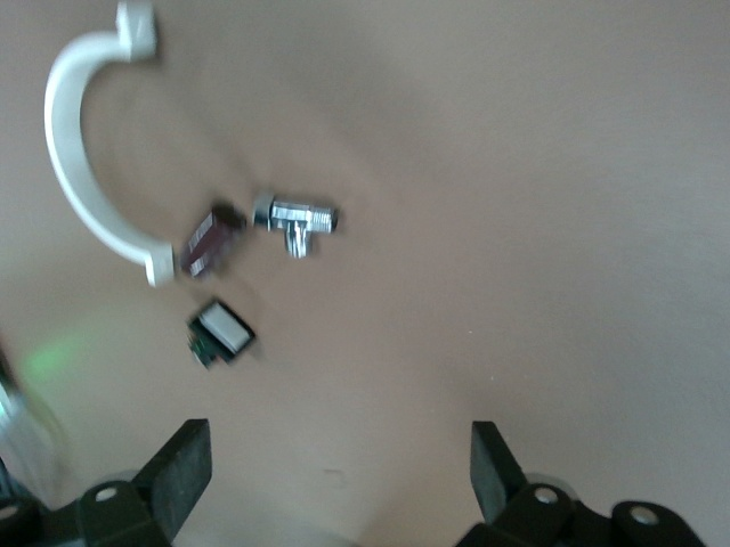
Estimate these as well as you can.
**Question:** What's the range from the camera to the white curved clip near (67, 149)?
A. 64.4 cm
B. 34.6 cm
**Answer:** B. 34.6 cm

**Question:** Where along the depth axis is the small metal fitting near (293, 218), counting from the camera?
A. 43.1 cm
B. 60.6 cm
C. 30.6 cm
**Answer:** C. 30.6 cm

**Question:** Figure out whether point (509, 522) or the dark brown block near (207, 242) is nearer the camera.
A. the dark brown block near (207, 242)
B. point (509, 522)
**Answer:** B. point (509, 522)

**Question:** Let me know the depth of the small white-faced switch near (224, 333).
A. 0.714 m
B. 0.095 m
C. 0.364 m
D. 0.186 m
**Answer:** C. 0.364 m

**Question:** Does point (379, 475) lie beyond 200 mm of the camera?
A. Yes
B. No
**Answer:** A. Yes

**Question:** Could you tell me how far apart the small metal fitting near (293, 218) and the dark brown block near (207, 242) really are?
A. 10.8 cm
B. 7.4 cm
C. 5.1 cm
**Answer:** B. 7.4 cm

